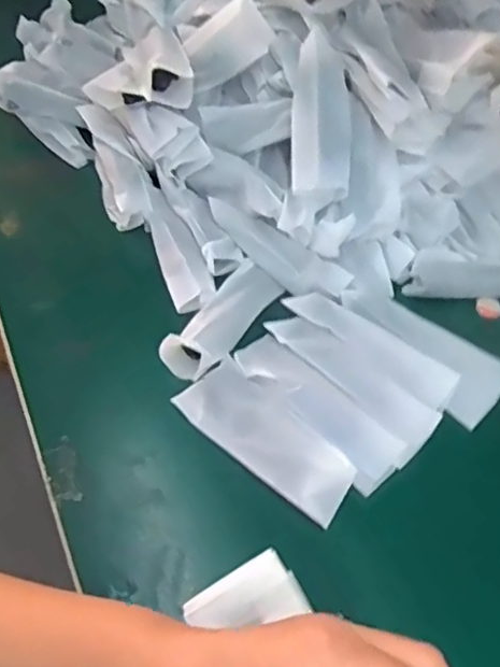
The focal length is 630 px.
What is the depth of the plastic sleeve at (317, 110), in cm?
57.4
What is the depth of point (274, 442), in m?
0.475
